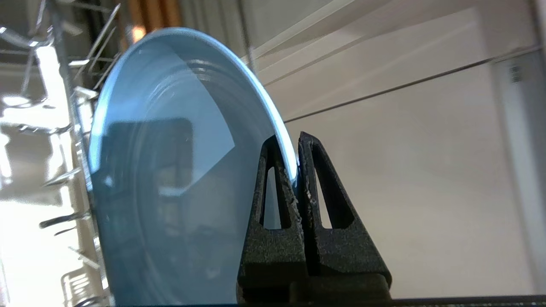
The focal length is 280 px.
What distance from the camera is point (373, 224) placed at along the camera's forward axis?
1.072 feet
